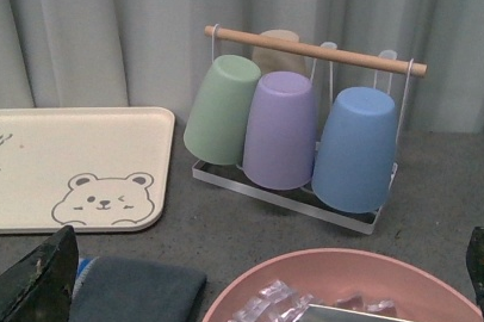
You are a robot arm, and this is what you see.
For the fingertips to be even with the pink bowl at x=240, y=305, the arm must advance 149 mm.
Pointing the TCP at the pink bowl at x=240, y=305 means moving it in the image down.
